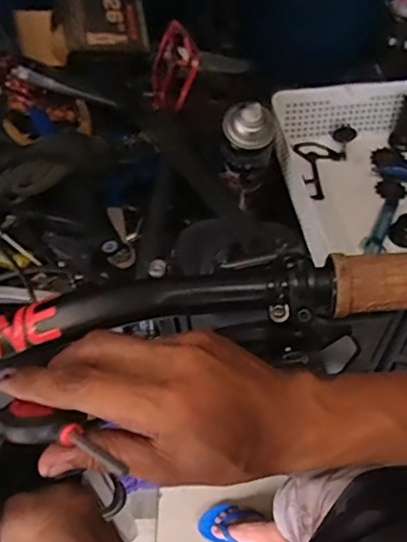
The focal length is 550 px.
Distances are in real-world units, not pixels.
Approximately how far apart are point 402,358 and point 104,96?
0.615 m

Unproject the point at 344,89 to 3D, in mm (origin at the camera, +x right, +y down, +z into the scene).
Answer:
(207, -258, 839)

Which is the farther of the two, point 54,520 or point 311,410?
point 54,520

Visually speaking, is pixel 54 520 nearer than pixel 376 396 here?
No

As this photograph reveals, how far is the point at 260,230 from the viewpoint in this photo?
0.729 meters

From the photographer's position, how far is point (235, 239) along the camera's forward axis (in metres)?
0.719

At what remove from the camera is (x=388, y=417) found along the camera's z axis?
0.992 ft

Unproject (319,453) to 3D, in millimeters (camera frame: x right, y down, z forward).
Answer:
(64, 101, 292)

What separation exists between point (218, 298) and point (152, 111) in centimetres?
54.9

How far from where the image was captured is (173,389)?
25.7 cm

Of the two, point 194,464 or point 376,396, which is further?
point 376,396

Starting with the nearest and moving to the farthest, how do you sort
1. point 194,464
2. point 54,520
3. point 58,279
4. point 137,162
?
point 194,464, point 54,520, point 58,279, point 137,162

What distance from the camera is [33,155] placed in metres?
0.703

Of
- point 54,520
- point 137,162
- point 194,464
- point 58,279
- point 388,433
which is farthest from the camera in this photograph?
point 137,162

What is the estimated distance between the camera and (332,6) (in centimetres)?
82.5

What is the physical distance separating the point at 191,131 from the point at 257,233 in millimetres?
170

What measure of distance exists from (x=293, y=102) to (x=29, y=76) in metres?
0.358

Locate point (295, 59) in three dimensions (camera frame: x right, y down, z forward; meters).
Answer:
(0.143, -0.317, 0.900)

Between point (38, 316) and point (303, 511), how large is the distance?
0.536m

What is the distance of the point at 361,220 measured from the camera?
75.5 centimetres

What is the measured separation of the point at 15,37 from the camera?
884 millimetres

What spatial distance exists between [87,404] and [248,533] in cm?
117.7

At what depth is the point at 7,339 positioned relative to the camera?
317 mm
